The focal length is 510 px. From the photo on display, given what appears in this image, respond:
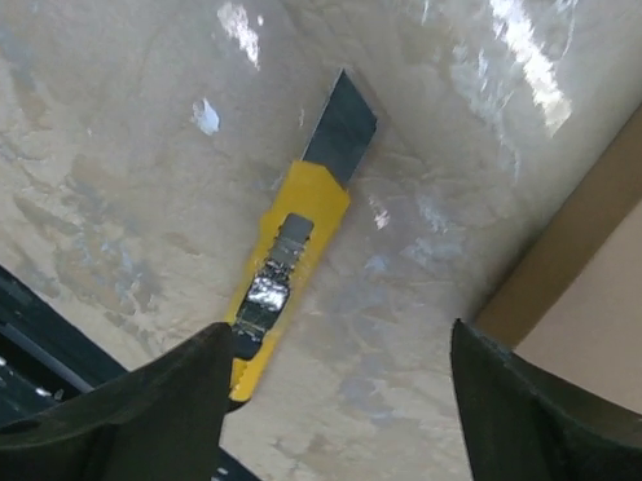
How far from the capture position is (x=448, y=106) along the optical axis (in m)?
0.158

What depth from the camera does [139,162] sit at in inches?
6.96

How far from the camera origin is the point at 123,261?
0.198 meters

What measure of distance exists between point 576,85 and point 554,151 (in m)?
0.021

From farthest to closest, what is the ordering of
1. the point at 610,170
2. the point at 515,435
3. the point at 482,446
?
the point at 610,170
the point at 482,446
the point at 515,435

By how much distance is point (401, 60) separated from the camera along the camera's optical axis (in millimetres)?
152

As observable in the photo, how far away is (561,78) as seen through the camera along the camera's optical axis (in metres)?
0.150

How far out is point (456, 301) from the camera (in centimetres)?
19.4

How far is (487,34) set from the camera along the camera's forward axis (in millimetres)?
146

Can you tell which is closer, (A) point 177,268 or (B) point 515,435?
(B) point 515,435

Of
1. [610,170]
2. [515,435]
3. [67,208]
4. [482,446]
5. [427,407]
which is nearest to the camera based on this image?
[515,435]

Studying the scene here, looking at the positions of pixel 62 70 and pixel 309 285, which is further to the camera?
pixel 309 285

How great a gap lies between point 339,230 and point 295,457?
0.132m

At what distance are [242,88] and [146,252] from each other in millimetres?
74

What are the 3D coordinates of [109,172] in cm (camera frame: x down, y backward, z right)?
(-2.3, -17.9, -7.3)

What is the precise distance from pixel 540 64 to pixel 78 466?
0.495ft

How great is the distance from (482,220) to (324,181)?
0.187ft

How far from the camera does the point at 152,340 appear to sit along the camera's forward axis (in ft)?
0.715

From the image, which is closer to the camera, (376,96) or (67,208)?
(376,96)

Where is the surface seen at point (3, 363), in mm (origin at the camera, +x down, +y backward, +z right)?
(55, -228, -141)

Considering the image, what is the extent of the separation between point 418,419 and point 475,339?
4.78 inches

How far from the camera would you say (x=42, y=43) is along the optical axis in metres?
0.160

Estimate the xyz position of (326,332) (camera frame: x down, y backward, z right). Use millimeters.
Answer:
(38, -207, 2)
